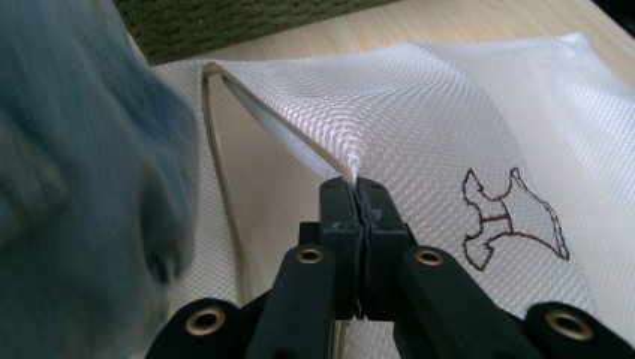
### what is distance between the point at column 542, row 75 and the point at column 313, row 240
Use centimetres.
About 35.4 cm

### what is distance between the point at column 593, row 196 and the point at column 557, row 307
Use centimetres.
About 28.8 cm

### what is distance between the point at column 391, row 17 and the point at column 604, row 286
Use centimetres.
About 32.0 cm

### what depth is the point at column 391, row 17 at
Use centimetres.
About 36.7 cm

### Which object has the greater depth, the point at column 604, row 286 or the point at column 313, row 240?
The point at column 604, row 286

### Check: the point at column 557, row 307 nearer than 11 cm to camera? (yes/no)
Yes

